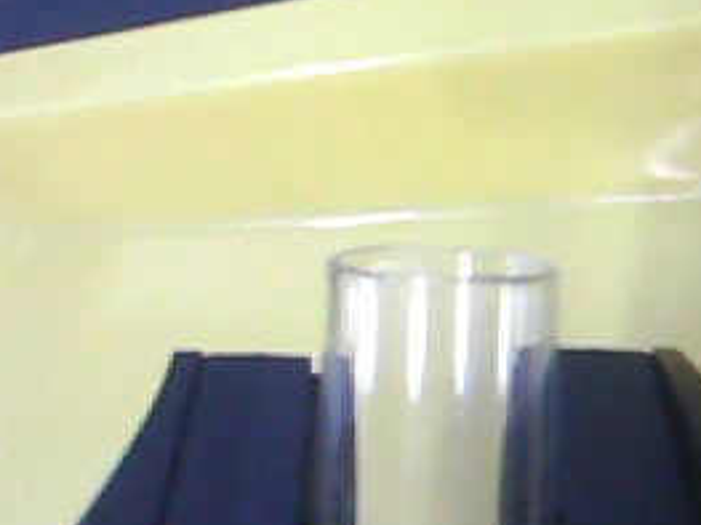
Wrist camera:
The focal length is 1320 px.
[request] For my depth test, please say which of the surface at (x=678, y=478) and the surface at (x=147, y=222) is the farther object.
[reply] the surface at (x=147, y=222)
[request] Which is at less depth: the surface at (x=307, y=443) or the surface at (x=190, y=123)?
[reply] the surface at (x=307, y=443)
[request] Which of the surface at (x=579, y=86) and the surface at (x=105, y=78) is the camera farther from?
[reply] the surface at (x=105, y=78)
